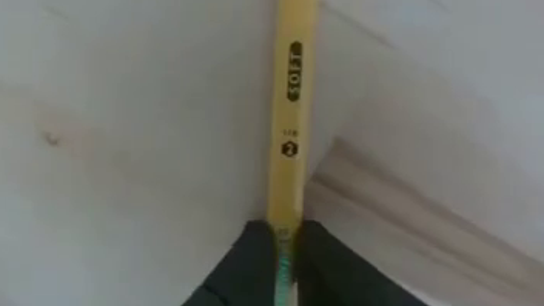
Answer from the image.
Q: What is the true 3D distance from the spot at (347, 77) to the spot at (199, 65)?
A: 3 cm.
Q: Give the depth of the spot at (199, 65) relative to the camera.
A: 9 cm.
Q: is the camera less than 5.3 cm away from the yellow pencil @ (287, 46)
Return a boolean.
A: False
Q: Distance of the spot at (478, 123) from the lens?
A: 10 cm.
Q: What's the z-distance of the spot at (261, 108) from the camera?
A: 9 cm.
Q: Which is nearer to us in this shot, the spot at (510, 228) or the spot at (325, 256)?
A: The spot at (325, 256).
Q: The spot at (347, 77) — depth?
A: 9 cm.
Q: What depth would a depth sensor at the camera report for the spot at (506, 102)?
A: 10 cm.
